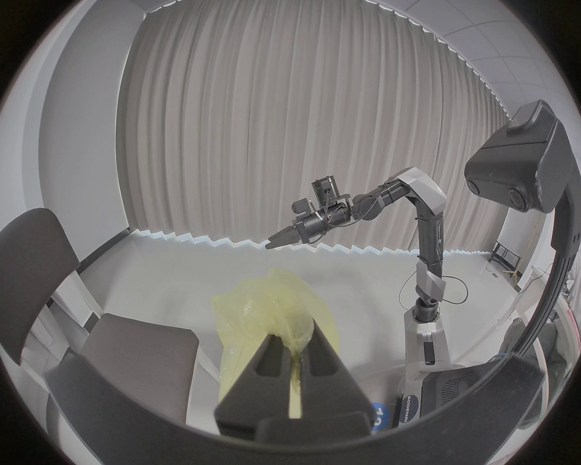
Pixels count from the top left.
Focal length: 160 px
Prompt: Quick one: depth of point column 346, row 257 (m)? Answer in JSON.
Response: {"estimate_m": 1.536}

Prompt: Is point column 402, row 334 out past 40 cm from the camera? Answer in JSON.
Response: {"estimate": true}

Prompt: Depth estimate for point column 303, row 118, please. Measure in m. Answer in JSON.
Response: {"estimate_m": 1.076}

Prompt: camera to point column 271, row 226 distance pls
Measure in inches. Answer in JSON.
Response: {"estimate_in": 59.0}

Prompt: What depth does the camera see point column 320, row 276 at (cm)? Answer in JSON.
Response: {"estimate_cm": 125.0}

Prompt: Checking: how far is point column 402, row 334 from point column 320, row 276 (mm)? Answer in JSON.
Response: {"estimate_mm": 743}

